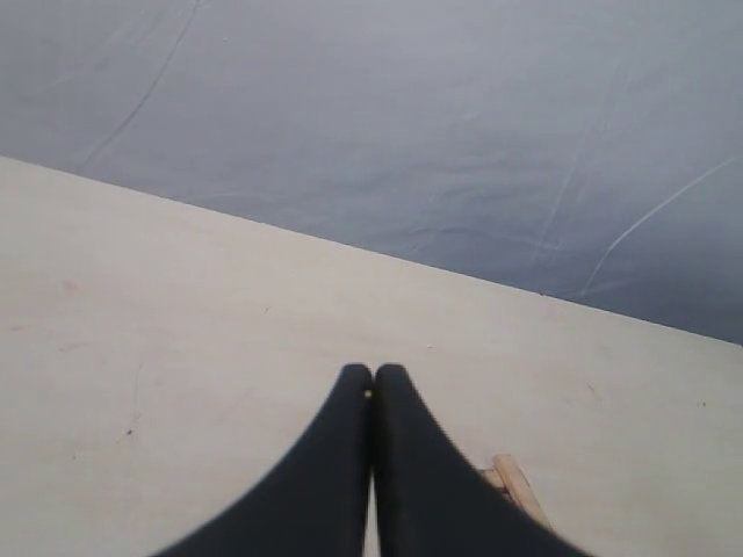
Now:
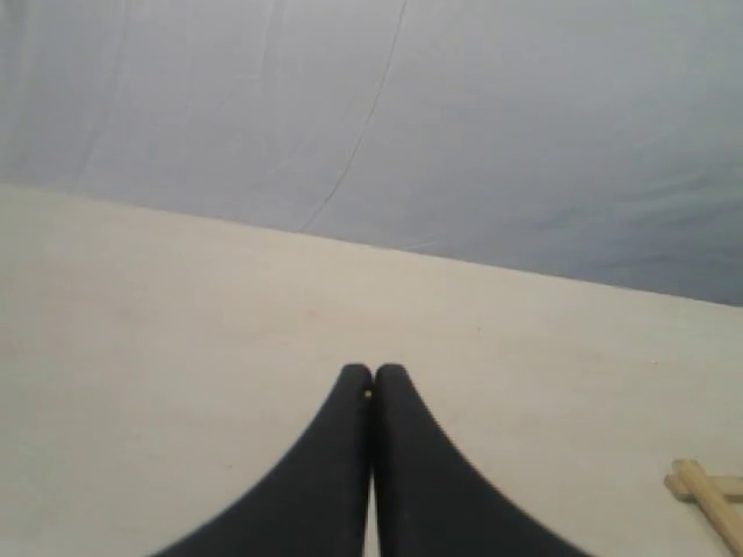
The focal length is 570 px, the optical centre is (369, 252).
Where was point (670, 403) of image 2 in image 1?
[432, 389]
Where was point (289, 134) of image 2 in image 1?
[69, 46]
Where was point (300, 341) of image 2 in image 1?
[47, 324]
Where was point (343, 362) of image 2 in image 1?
[99, 352]
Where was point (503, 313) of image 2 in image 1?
[295, 290]
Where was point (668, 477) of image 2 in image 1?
hidden
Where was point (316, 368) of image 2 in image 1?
[63, 360]
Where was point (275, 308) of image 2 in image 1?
[21, 277]
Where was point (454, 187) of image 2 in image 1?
[266, 137]
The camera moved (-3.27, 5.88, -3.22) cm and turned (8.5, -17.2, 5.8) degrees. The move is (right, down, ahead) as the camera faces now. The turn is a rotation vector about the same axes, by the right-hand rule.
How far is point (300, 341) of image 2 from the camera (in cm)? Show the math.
In image 1: (47, 324)
Lens distortion: small
With the camera's turn undone = (47, 324) rotated by (-8.5, 17.2, -5.8) degrees = (251, 422)
Shift in y = 422 - 341 = 81 px
Pixels from centre = 422 - 252 = 170 px
Depth = (focal length × move down - pixels from centre × move ahead) / shift = (570 × 5.88 - 170 × (-3.22)) / 81 = (3351.6 - (-547.4)) / 81 = 3899 / 81 = 48.1 cm
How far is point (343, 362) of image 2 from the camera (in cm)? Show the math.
In image 1: (99, 352)
Lens distortion: small
With the camera's turn undone = (99, 352) rotated by (-8.5, 17.2, -5.8) degrees = (296, 447)
Shift in y = 447 - 362 = 85 px
Pixels from centre = 447 - 252 = 195 px
Depth = (focal length × move down - pixels from centre × move ahead) / shift = (570 × 5.88 - 195 × (-3.22)) / 85 = (3351.6 - (-627.9)) / 85 = 3979.5 / 85 = 46.8 cm
